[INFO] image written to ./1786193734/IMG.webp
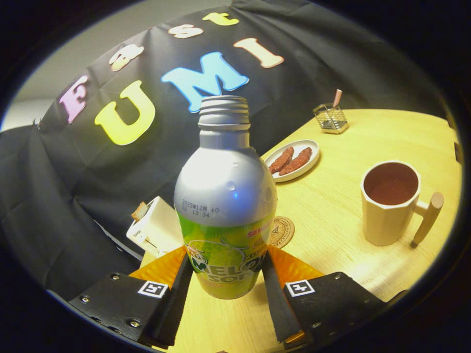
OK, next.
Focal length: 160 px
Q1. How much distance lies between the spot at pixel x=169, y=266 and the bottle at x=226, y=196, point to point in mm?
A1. Around 80 mm.

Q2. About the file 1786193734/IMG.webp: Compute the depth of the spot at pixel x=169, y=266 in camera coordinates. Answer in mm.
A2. Around 92 mm.

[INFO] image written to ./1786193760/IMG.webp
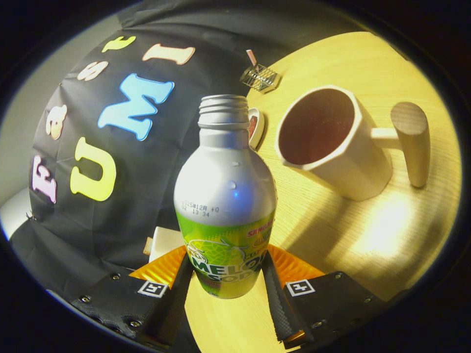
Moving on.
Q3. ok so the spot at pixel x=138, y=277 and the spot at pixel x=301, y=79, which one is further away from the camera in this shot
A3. The spot at pixel x=301, y=79.

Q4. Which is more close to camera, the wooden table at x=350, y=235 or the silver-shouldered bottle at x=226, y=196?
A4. The silver-shouldered bottle.

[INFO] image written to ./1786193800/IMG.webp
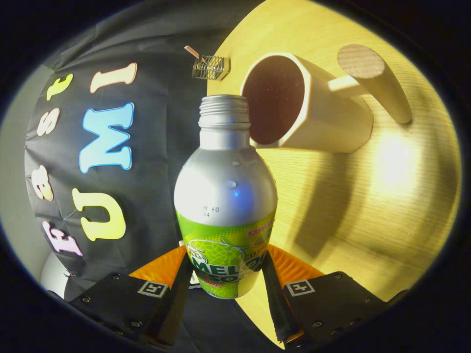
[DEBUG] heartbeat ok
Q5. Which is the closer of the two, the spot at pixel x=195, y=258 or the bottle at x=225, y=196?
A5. The bottle at x=225, y=196.

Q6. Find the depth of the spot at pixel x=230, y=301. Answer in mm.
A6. Around 635 mm.

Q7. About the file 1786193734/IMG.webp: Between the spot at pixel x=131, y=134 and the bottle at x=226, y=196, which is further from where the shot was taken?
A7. The spot at pixel x=131, y=134.

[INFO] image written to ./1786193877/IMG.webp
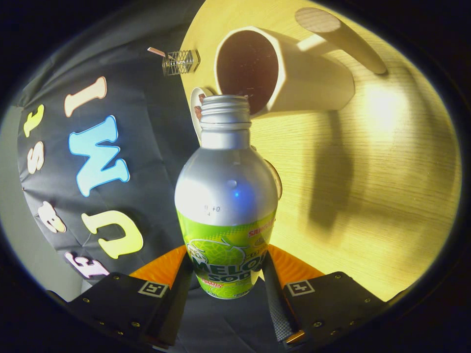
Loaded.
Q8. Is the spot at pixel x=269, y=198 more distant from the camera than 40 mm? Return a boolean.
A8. True

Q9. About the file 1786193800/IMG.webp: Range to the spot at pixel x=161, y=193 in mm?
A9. Around 647 mm.

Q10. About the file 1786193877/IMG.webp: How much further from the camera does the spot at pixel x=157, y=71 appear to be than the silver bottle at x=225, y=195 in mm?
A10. Around 475 mm.

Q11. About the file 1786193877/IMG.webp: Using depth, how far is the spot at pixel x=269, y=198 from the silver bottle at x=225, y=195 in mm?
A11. Around 25 mm.

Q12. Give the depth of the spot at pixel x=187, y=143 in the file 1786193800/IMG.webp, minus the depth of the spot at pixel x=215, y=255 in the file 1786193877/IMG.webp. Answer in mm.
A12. 583 mm.

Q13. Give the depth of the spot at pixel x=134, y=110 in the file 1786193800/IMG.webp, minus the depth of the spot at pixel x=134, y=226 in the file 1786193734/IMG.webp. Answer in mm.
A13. 210 mm.

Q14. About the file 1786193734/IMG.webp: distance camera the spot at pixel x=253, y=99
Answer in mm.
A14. Around 660 mm.

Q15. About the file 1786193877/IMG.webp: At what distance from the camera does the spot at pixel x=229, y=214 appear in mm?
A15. Around 74 mm.

